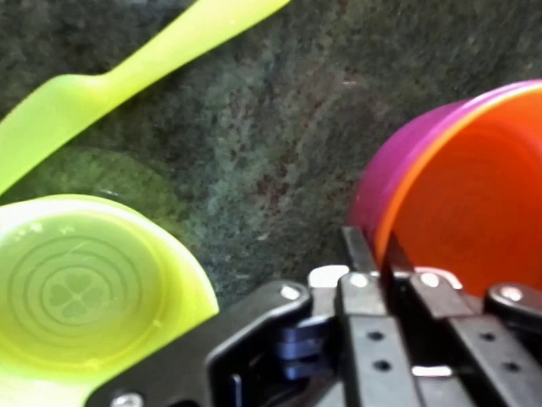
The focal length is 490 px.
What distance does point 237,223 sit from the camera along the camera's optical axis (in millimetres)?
245

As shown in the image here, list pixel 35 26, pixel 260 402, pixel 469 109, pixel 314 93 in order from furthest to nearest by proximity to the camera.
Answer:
pixel 314 93 → pixel 35 26 → pixel 469 109 → pixel 260 402

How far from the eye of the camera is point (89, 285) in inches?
8.99

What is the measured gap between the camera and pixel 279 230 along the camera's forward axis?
25.2cm

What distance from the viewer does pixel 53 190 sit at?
0.710 feet

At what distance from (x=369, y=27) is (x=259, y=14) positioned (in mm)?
55

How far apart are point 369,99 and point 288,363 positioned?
0.158 m

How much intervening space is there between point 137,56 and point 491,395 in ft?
0.593

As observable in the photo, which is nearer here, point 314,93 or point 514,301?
point 514,301

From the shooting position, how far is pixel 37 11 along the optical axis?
195 millimetres

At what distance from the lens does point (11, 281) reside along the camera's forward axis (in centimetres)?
22.0

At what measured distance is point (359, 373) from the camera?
8.5 cm

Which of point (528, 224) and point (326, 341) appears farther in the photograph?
point (528, 224)

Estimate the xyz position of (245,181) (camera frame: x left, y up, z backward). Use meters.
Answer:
(0.013, 0.011, -0.239)

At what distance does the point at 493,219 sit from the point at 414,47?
0.092 meters

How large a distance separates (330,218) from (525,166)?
9.6cm

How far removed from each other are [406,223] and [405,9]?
10.4cm

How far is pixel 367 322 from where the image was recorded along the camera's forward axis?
0.331ft

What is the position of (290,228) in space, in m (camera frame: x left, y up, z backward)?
(-0.010, -0.013, -0.253)

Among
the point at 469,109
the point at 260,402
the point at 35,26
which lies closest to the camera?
the point at 260,402

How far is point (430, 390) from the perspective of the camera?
0.090m

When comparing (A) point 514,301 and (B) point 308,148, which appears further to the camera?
(B) point 308,148

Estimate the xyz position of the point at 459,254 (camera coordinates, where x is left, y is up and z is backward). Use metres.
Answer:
(-0.083, -0.022, -0.216)
